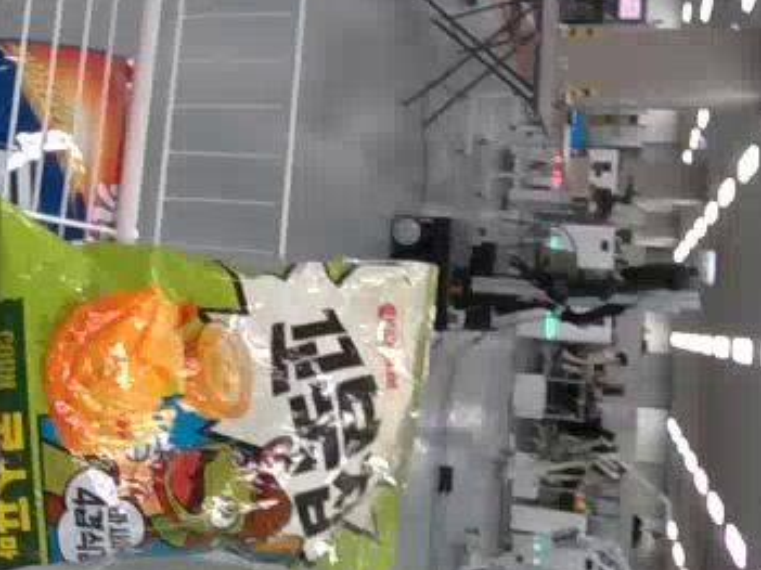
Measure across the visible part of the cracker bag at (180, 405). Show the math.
Actual size: about 13.5 cm
Edges: (158, 553), (204, 258)
Apparent size = sqrt((204 - 158)^2 + (553 - 258)^2) = 299 px
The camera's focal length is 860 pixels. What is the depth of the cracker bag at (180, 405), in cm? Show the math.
Distance from the camera = focal length * actual size / apparent size = 860 * 13.5 / 299 = 38.8 cm
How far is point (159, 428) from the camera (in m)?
0.381
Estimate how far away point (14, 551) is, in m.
0.361
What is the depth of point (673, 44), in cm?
595.5
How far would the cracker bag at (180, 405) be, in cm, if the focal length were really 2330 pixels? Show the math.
Distance from the camera = focal length * actual size / apparent size = 2330 * 13.5 / 299 = 105.2 cm
